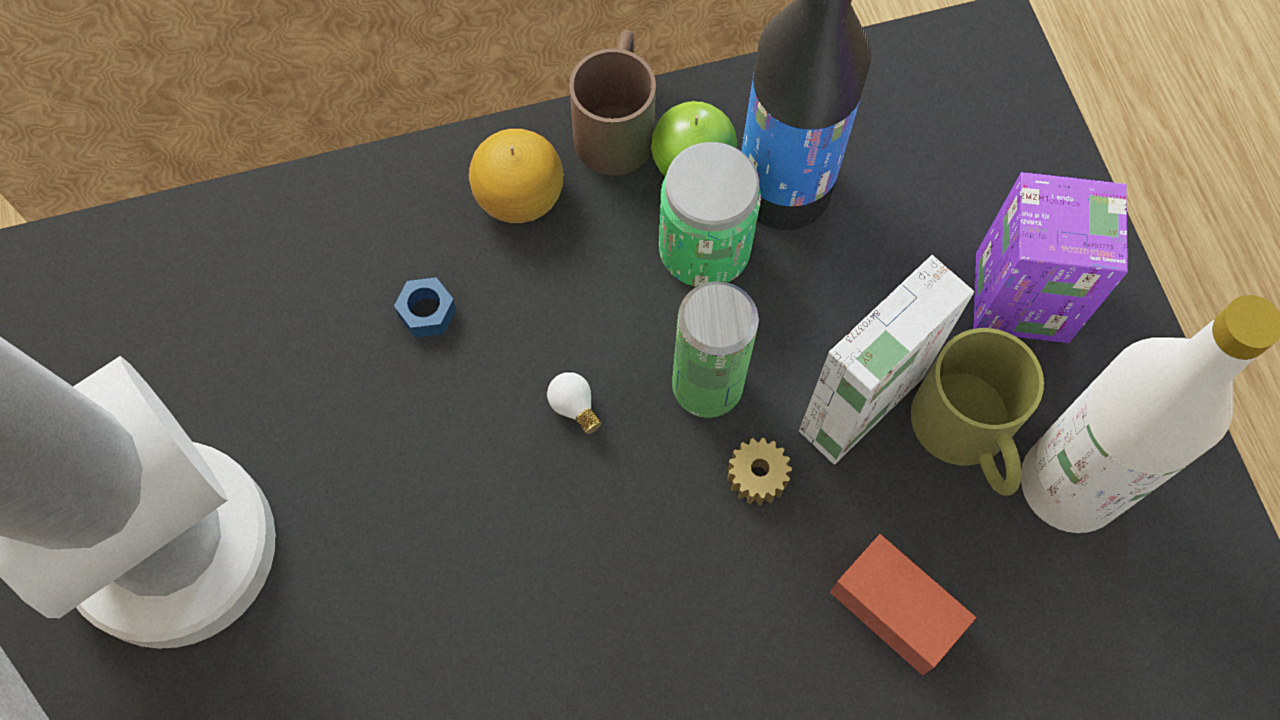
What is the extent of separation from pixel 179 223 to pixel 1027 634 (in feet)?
2.333

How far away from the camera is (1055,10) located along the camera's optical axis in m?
2.079

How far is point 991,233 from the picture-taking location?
3.231ft

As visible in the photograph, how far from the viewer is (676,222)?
0.940 m

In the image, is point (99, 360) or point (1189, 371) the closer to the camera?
point (1189, 371)

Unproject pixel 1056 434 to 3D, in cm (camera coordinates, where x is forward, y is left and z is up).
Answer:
(88.7, -28.1, -5.0)

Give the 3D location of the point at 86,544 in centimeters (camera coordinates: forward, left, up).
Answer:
(73.6, 30.9, -10.3)

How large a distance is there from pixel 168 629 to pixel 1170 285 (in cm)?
151.8

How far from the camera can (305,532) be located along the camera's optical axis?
3.106 feet

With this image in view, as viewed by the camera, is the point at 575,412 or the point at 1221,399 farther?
the point at 575,412

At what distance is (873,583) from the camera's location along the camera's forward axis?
0.898 meters

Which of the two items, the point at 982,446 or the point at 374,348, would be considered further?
the point at 374,348

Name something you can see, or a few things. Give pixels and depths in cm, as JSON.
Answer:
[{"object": "nut", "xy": [423, 292], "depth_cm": 100.4}, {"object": "mug", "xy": [983, 394], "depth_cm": 98.5}]

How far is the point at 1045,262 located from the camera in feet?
2.914

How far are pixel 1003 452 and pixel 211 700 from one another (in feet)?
1.865

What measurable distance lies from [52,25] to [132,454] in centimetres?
75.9

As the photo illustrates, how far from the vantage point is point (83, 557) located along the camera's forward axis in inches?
29.45

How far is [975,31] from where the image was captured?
1.108m
